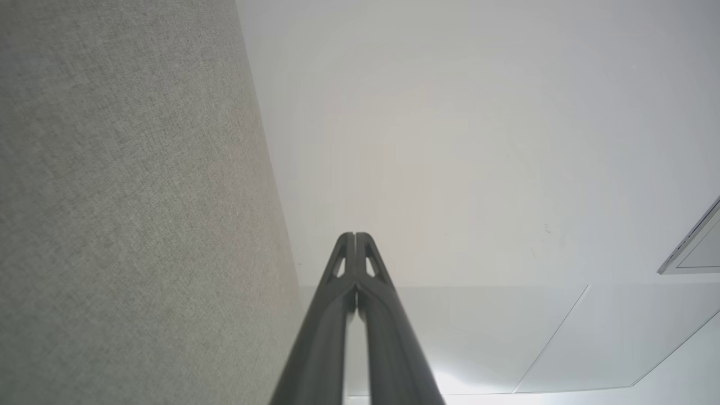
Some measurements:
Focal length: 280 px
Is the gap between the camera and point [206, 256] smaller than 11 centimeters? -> No
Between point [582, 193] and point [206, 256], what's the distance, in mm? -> Approximately 677 millimeters.
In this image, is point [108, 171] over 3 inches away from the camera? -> Yes
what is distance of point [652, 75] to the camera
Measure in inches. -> Roughly 16.6 inches from the viewpoint.
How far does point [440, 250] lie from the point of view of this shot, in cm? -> Roughly 70.4 centimeters from the viewpoint.
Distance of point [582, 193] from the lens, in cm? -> Somewhere near 56.0 centimeters.
